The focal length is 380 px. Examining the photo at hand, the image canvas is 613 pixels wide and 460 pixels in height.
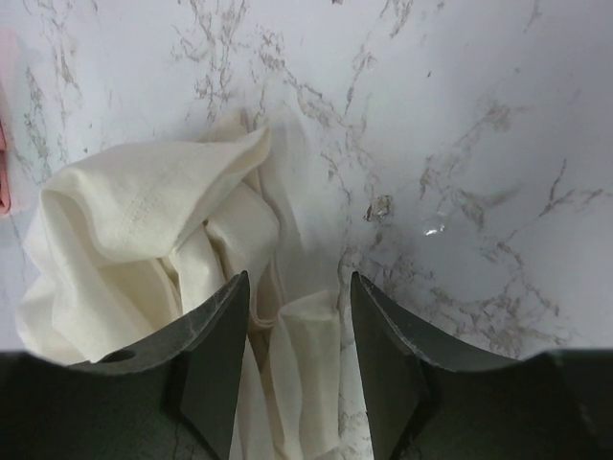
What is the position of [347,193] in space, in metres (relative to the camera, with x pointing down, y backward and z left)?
(-0.015, -0.151, -0.017)

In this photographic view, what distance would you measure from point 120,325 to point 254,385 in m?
0.061

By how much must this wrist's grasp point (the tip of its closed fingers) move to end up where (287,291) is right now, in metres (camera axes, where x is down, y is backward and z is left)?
(0.008, -0.029, 0.006)

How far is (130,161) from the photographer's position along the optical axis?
0.483ft

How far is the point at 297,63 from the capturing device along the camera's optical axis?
15.8 cm

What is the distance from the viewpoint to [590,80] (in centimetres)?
9.9

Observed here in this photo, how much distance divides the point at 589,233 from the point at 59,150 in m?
0.389

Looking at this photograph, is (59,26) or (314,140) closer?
(314,140)

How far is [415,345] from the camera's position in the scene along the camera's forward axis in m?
0.079

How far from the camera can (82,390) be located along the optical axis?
43 mm

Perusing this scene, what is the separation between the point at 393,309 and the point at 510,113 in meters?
0.068

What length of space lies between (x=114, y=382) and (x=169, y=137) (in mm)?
203

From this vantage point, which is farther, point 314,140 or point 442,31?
point 314,140

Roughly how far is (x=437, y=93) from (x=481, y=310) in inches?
2.90

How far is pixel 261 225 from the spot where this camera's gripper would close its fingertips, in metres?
0.032

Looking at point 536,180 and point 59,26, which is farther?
point 59,26

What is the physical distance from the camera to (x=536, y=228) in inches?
4.36

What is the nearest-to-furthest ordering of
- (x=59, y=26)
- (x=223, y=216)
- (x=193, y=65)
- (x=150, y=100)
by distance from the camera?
(x=223, y=216) < (x=193, y=65) < (x=150, y=100) < (x=59, y=26)

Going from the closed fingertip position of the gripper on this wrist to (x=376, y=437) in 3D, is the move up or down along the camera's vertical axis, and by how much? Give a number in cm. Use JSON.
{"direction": "down", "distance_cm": 3.5}

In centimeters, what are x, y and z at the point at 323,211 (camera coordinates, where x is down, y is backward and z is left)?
(-0.8, -16.0, -0.8)

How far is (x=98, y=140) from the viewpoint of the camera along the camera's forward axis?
0.936 feet

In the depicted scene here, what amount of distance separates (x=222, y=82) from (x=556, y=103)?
146mm

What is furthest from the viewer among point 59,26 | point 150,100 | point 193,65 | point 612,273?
point 59,26

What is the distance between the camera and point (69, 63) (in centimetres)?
30.2

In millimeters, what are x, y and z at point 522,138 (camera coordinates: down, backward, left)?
(-27, -110, -65)

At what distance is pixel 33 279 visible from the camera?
0.440 meters

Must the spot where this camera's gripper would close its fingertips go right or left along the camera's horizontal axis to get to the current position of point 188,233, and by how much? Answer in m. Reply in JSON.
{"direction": "left", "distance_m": 0.043}
